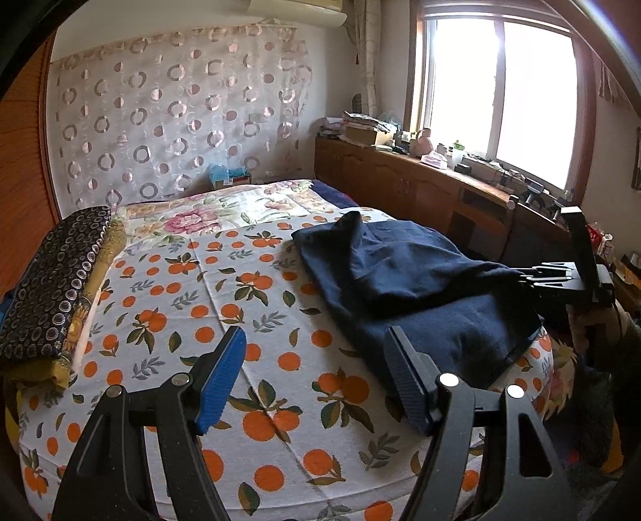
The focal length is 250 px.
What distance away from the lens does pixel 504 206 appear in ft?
3.111

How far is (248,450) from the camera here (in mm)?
139

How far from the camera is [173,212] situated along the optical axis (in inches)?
40.39

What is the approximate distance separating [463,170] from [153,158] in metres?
2.232

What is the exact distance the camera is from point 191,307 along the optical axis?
0.250 metres

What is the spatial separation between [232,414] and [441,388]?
159 mm

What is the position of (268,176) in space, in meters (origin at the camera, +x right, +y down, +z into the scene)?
(-0.407, -0.819, 2.045)

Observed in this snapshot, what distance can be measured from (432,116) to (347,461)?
217.7 cm

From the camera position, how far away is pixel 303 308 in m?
0.267

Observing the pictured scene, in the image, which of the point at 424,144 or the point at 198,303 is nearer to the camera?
the point at 198,303

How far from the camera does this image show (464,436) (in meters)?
0.047

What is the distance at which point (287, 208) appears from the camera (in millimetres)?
1126

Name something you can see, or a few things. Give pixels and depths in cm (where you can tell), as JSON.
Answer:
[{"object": "navy blue garment", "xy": [400, 280]}, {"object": "floral quilt", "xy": [224, 212], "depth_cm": 104.9}, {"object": "orange-print bed sheet", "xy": [180, 304], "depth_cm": 25.2}, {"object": "wooden cabinet", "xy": [400, 184], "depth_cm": 150.7}]

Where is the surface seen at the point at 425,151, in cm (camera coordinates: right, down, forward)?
(78.7, -84.5, 148.9)

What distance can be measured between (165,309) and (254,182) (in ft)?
6.443

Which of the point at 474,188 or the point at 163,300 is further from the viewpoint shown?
the point at 474,188

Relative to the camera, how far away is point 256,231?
0.401 m

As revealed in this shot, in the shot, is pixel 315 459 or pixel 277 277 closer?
pixel 315 459
